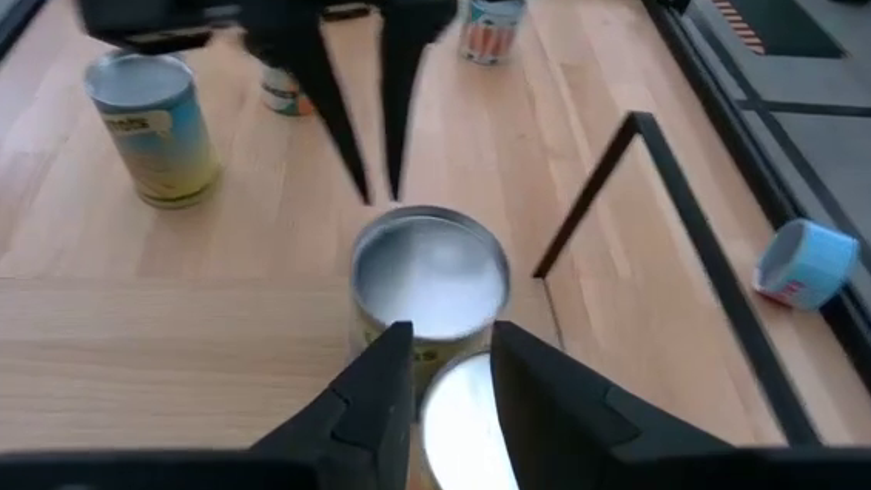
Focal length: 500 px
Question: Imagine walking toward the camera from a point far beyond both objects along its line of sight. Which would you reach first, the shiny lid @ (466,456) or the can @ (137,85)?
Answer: the can

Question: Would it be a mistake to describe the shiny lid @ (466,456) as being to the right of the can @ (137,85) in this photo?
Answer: no

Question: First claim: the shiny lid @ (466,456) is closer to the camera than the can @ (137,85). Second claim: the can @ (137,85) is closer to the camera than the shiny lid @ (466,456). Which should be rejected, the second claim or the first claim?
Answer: the second claim

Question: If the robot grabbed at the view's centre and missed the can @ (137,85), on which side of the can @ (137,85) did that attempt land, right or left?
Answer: right

